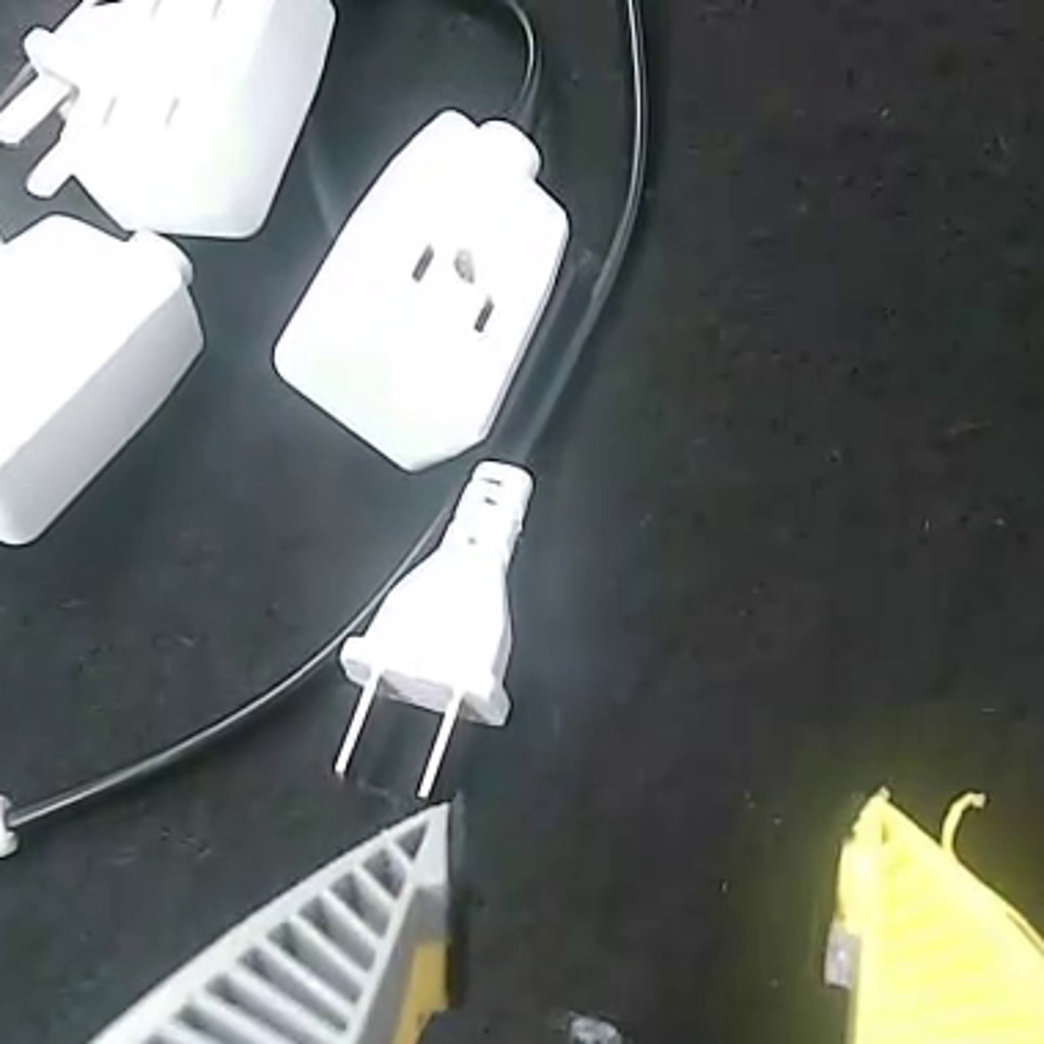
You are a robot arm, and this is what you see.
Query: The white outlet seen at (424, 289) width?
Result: 3.2 centimeters
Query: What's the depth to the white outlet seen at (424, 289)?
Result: 18.4 centimeters
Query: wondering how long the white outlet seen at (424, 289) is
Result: 5.7 centimeters
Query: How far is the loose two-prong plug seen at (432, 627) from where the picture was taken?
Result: 17.7 centimeters
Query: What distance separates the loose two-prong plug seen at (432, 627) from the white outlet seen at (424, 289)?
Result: 5.0 centimeters
